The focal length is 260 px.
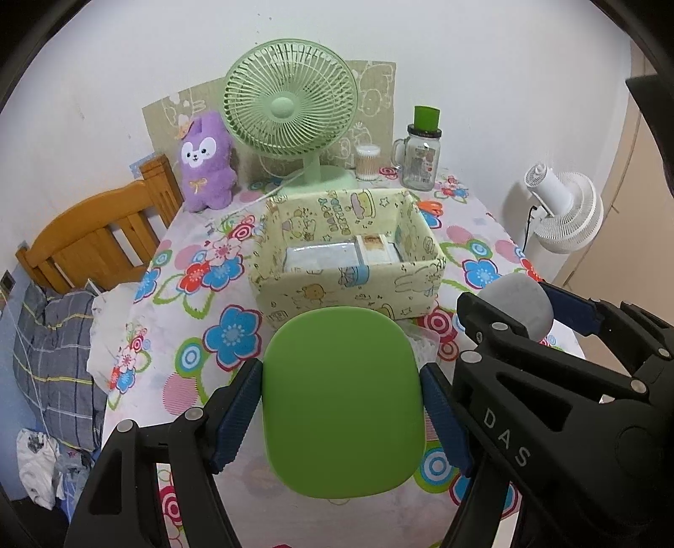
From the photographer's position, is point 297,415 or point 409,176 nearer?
point 297,415

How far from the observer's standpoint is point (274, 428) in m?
0.099

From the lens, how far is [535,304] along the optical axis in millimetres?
114

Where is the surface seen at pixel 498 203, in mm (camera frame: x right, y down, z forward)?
(551, -318, 741)

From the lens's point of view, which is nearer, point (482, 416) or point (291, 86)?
point (482, 416)

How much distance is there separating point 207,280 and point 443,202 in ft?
1.576

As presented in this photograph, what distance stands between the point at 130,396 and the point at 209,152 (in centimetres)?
47.6

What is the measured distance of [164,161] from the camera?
46.0cm

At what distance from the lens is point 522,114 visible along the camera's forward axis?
0.481 metres

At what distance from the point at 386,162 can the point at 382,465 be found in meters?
0.665

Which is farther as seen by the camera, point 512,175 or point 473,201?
point 512,175

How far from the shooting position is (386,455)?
0.306ft

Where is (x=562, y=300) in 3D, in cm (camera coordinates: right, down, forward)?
(12.9, 0.4, 10.9)

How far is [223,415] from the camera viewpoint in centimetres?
7.4

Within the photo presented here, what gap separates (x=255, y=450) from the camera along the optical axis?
0.728 feet

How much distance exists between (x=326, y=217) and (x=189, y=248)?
0.925 feet

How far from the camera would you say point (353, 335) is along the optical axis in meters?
0.119

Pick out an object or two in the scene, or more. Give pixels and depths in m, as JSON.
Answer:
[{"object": "purple plush rabbit", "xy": [207, 165], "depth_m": 0.442}, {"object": "green lid", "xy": [427, 119], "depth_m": 0.400}, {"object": "green rounded case", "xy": [343, 400], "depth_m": 0.104}, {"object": "green desk fan", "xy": [291, 105], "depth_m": 0.294}, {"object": "yellow cartoon-print box", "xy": [349, 290], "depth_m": 0.253}]
